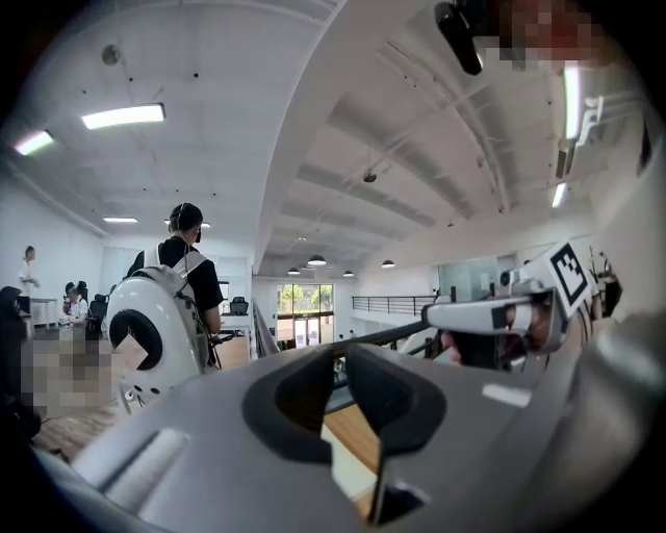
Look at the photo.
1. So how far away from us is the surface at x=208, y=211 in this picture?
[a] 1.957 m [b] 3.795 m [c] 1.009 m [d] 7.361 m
b
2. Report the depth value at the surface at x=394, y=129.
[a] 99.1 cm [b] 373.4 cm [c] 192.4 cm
c
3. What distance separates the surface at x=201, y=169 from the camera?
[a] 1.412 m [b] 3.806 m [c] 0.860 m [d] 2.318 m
d
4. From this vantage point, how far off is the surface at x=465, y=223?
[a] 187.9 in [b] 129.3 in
a
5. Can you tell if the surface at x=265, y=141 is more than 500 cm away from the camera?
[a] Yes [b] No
b
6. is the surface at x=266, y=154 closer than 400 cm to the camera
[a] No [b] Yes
b
